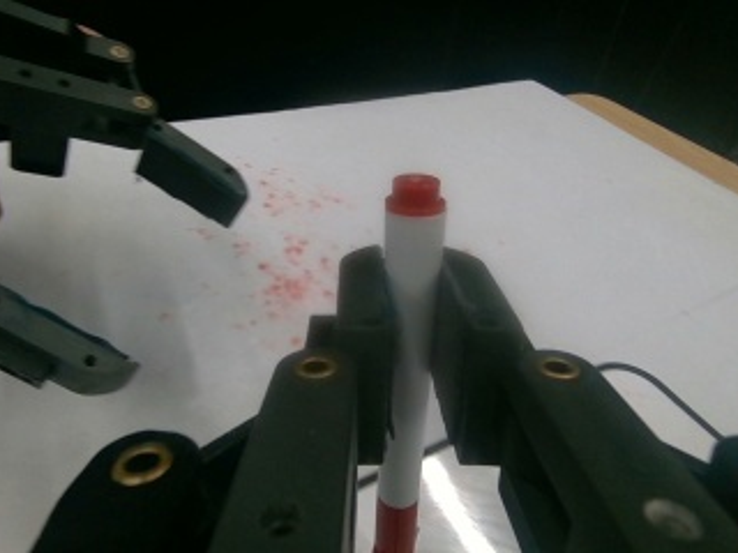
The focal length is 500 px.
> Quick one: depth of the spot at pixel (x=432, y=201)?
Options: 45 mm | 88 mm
88 mm
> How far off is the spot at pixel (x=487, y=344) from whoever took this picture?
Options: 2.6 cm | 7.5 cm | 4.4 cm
7.5 cm
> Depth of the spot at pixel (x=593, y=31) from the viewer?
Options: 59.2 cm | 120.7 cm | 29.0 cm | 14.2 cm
120.7 cm
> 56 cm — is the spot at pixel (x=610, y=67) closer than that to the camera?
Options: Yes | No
No
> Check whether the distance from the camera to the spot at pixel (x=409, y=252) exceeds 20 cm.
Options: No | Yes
No
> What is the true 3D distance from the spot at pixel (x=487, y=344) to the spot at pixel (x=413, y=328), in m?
0.022 m
